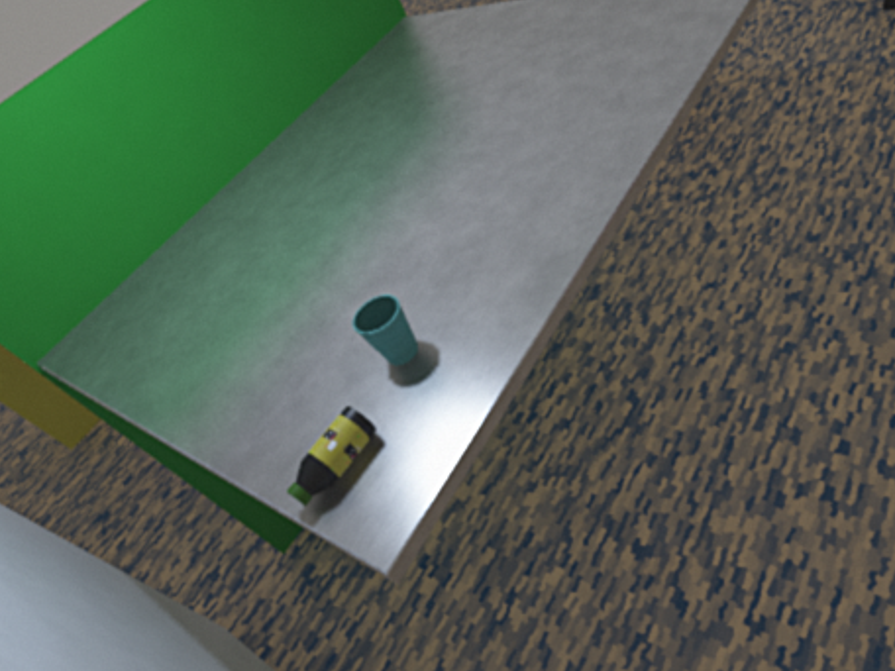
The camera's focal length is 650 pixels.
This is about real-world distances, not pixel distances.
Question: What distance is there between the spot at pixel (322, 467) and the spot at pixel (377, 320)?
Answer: ~0.22 meters.

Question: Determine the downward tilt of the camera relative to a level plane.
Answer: ~41°.

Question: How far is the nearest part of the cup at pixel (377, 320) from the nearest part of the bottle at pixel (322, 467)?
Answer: ~0.09 meters.

